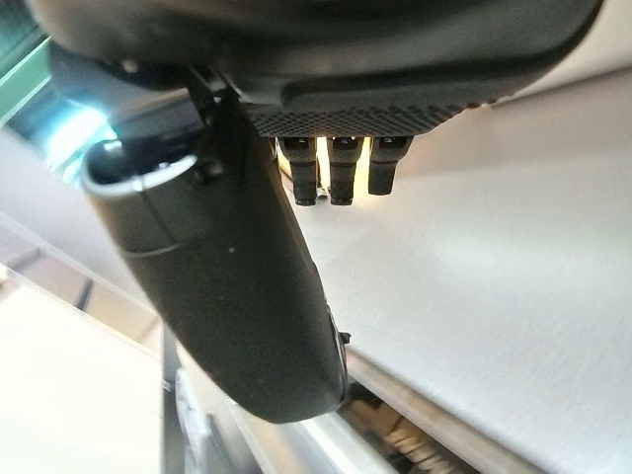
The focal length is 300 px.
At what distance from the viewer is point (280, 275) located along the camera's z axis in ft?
0.220

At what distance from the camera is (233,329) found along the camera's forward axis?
67mm

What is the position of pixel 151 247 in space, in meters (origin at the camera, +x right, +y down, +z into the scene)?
(-0.031, 0.000, 0.056)

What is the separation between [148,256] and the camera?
0.058 metres

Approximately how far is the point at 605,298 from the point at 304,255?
201 millimetres

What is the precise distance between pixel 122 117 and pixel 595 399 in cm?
21.7

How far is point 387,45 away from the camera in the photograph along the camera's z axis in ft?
0.152

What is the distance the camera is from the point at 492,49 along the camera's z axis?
1.80 inches

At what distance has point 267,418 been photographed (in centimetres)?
9.3

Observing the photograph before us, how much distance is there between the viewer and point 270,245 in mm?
63

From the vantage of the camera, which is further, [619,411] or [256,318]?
[619,411]

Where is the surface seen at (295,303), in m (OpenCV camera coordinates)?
(-0.005, 0.014, 0.073)

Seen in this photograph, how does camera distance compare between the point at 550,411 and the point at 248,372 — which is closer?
the point at 248,372

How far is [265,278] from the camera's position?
0.210 ft

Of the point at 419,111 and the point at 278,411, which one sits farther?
the point at 278,411

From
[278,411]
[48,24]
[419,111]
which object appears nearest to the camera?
[48,24]

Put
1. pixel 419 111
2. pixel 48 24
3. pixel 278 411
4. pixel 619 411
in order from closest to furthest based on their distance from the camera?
pixel 48 24 < pixel 419 111 < pixel 278 411 < pixel 619 411

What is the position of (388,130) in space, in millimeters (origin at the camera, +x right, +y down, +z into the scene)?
(18, -29, 73)

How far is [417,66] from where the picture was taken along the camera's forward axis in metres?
0.049

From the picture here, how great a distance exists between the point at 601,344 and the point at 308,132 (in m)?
0.195

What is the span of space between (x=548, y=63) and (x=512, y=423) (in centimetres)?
18.1

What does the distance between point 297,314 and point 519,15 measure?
6.8cm

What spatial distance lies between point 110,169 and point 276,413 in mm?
78
